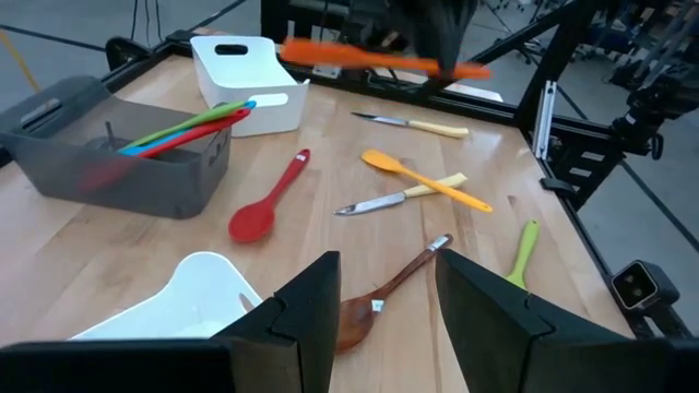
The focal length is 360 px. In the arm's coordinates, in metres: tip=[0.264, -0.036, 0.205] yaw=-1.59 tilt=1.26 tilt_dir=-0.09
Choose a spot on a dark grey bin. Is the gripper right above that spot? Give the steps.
Dark grey bin: at (66, 164)
Going straight down, the gripper lands: below the picture
Gap right in the picture ≈ -0.258 m
Gap up in the picture ≈ 0.210 m
Picture right, in the arm's axes = (cos(yaw), sin(yaw)) = (cos(-1.59), sin(-1.59)) = (-0.019, -1.000)
Picture up, in the arm's axes = (-sin(yaw), cos(yaw)) = (1.000, -0.019)
Move = gap right * picture right + gap up * picture up = -0.258 * (-0.019, -1.000) + 0.210 * (1.000, -0.019) = (0.215, 0.254) m
New position = tip + move = (0.264, -0.036) + (0.215, 0.254) = (0.479, 0.218) m
Distance to move = sqrt(0.215^2 + 0.254^2) = 0.333 m
Lined up (within 0.02 m)? 0.333 >= 0.02, so no
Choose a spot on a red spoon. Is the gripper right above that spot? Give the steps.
Red spoon: at (268, 202)
Going straight down, the gripper lands: below the picture
Gap right in the picture ≈ -0.070 m
Gap up in the picture ≈ 0.244 m
Picture right, in the arm's axes = (cos(yaw), sin(yaw)) = (cos(-1.59), sin(-1.59)) = (-0.019, -1.000)
Picture up, in the arm's axes = (-sin(yaw), cos(yaw)) = (1.000, -0.019)
Move = gap right * picture right + gap up * picture up = -0.070 * (-0.019, -1.000) + 0.244 * (1.000, -0.019) = (0.245, 0.065) m
New position = tip + move = (0.264, -0.036) + (0.245, 0.065) = (0.509, 0.029) m
Distance to move = sqrt(0.245^2 + 0.065^2) = 0.253 m
Lined up (within 0.02 m)? 0.253 >= 0.02, so no
